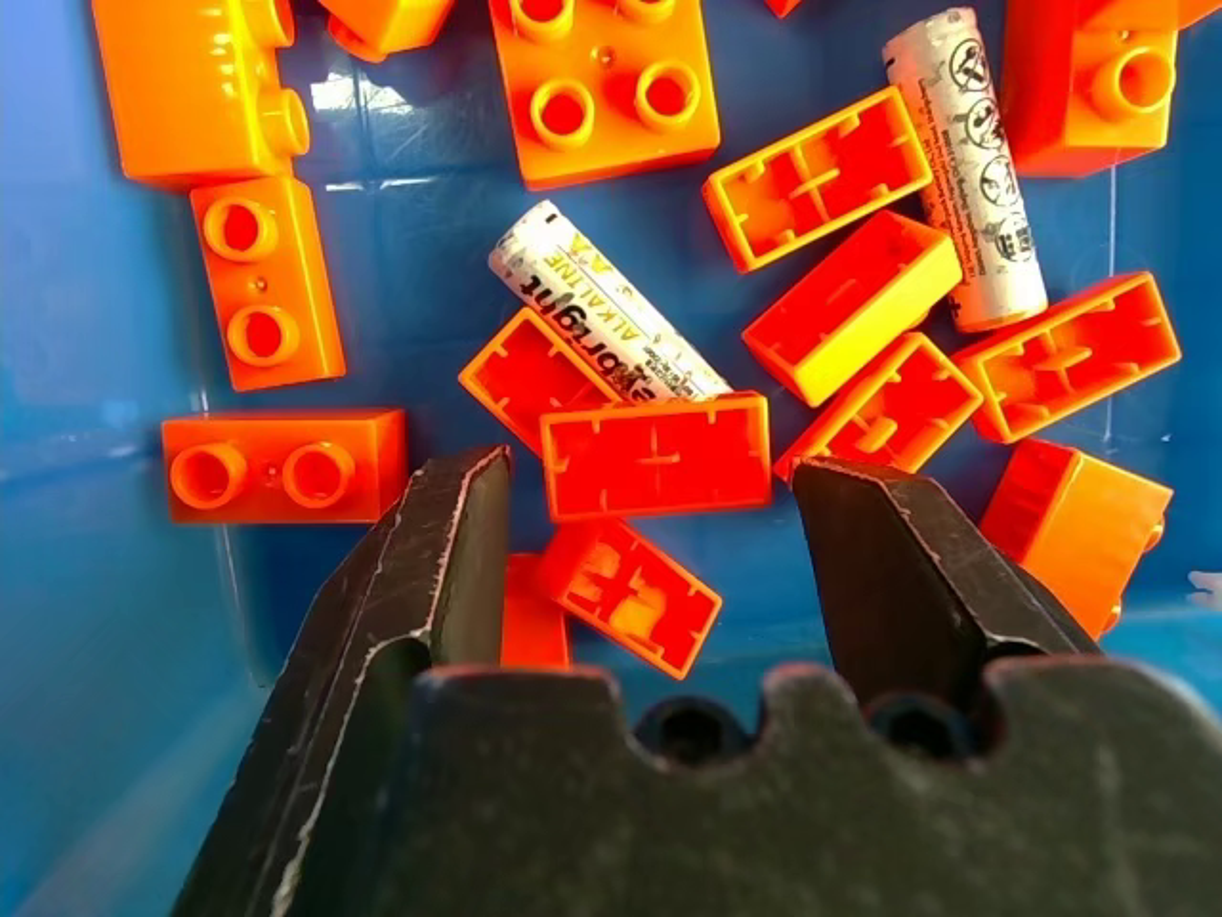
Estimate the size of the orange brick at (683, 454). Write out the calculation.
True size ≈ 3.4 cm
Edges: (545, 465), (770, 448)
Size in the image = sqrt((770 - 545)^2 + (465 - 448)^2) = 226 px
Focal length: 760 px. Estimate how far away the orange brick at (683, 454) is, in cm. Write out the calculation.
Depth = focal length * true size / size in the image = 760 * 3.4 / 226 = 11.4 cm
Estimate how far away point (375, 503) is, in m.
0.115
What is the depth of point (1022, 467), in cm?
13.6
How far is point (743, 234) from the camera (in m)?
0.123
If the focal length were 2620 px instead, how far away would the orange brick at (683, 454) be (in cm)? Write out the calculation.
Depth = focal length * true size / size in the image = 2620 * 3.4 / 226 = 39.4 cm
